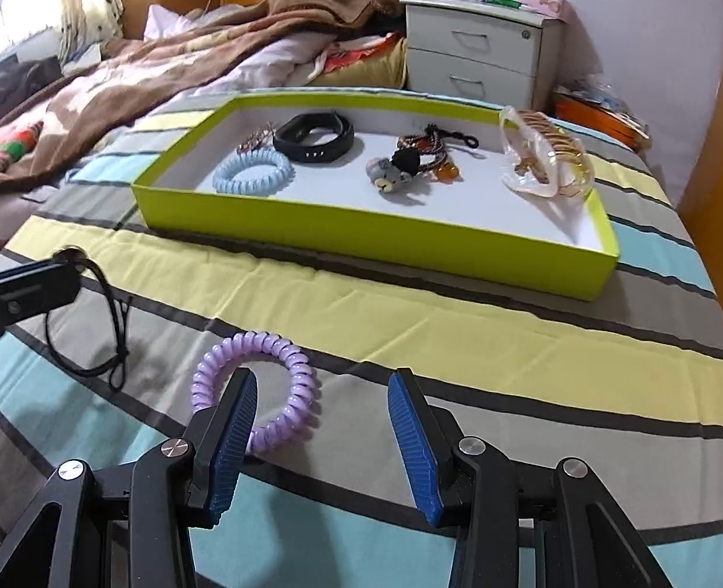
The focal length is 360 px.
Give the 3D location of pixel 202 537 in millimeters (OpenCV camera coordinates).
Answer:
(-54, 88, 98)

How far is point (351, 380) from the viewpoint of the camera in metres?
0.14

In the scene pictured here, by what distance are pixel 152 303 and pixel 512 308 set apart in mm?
181

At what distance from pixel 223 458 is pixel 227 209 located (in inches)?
5.34

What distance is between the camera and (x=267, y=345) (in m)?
0.14

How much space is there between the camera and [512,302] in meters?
0.16

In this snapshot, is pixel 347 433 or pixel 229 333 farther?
pixel 229 333

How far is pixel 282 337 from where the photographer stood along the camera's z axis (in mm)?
154

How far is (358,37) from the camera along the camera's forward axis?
0.89 metres

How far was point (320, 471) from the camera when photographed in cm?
11.8

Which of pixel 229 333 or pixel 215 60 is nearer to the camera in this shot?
pixel 229 333

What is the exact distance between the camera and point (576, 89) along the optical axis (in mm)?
915

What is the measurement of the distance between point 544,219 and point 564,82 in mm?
1191

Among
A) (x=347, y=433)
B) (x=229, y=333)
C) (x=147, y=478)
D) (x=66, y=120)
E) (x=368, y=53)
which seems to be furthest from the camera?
(x=368, y=53)

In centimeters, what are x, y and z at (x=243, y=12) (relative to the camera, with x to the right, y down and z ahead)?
(-39.7, -103.9, 97.1)

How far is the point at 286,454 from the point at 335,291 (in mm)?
78

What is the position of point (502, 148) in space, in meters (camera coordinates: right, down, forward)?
(0.113, -0.113, 0.253)

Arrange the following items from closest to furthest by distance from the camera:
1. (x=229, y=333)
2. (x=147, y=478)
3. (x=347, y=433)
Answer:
(x=147, y=478)
(x=347, y=433)
(x=229, y=333)

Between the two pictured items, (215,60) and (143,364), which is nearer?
(143,364)

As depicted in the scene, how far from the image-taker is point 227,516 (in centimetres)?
10.4

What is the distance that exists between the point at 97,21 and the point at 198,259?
2.82 meters

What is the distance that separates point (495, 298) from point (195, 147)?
0.23 metres

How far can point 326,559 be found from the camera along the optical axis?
0.10 metres
